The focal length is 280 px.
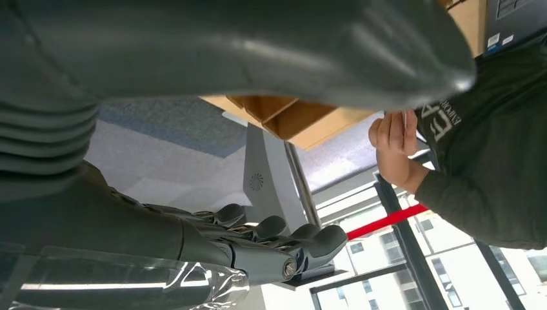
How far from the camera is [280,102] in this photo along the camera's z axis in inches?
12.01
